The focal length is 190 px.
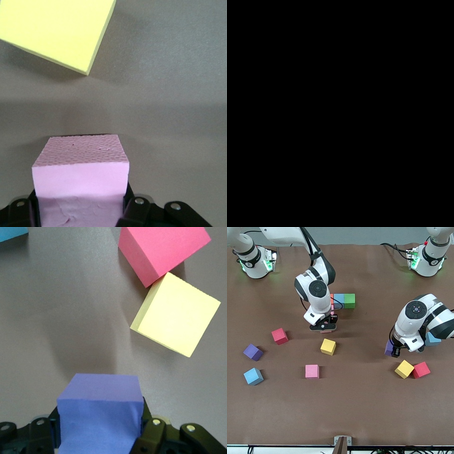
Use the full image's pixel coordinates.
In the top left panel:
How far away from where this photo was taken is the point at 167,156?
19.5 centimetres

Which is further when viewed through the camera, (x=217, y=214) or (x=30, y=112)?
(x=217, y=214)

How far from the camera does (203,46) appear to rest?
0.598 feet

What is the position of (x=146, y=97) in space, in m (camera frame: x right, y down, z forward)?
(0.031, -0.015, 0.184)

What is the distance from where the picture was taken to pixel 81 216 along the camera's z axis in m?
0.12

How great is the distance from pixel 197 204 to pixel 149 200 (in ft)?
0.17

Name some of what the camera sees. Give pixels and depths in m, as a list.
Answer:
- pink block (81, 182): 0.115 m

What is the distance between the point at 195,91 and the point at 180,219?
0.405 feet

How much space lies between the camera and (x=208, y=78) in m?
0.19

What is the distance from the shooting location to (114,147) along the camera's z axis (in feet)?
0.47

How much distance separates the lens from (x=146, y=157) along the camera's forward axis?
0.632ft

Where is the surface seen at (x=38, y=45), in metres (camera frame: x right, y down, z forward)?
(-0.044, -0.040, 0.109)

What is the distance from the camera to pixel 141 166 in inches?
7.63

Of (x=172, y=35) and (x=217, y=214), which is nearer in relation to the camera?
(x=172, y=35)

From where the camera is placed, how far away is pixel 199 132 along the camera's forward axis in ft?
0.64

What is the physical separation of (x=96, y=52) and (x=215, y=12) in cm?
11.4

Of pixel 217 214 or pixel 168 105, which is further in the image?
pixel 217 214

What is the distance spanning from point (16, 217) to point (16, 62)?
0.419ft
